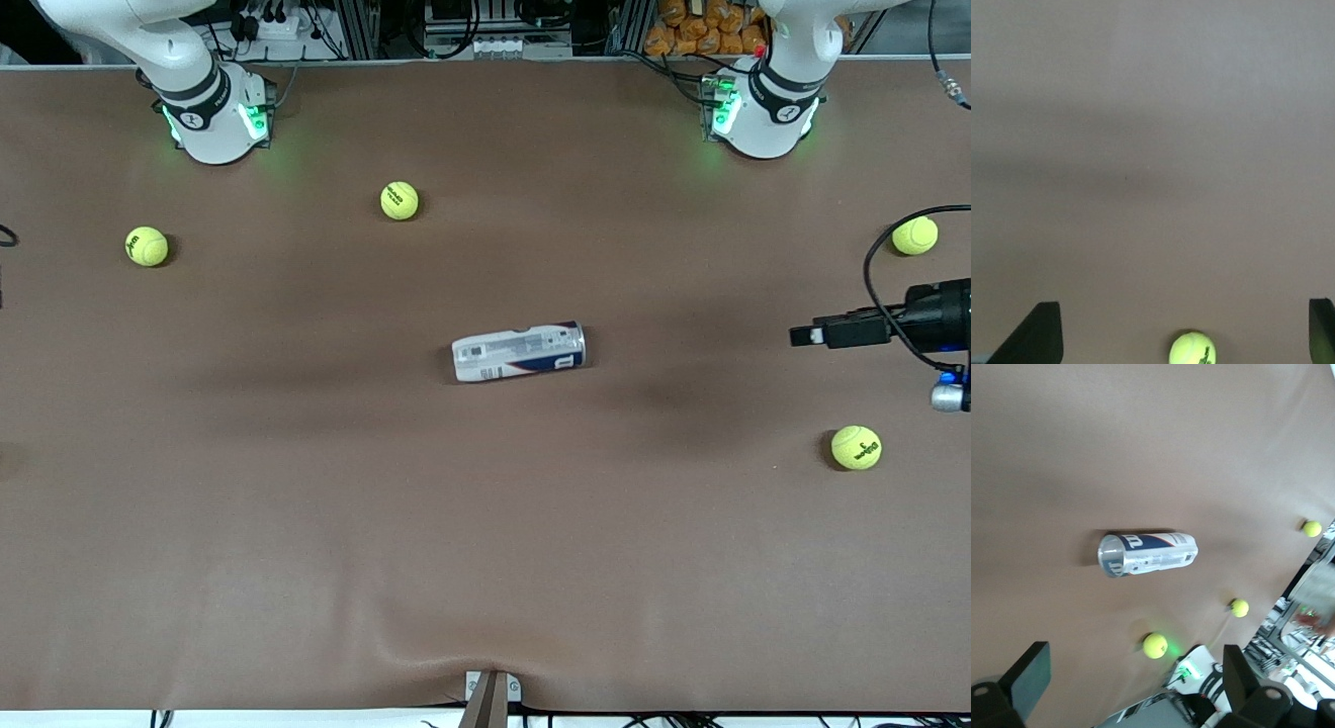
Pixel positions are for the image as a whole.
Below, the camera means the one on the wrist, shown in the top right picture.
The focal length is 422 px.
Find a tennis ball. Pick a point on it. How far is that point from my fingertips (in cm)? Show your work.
Where the fingertips would meet: pixel (1185, 305), depth: about 16.4 cm
Tennis ball: pixel (1191, 359), depth: about 59.1 cm
Ahead = object depth - fingertip depth = 59.1 - 16.4 = 42.7 cm
Right of the fingertips: about -1.9 cm
Down from the fingertips: about 23.2 cm
Straight-line distance = sqrt(ahead^2 + right^2 + down^2) = sqrt(42.7^2 + (-1.9)^2 + 23.2^2) = 48.6 cm
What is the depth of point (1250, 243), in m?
0.63
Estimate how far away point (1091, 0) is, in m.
0.55
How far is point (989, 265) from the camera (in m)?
0.60
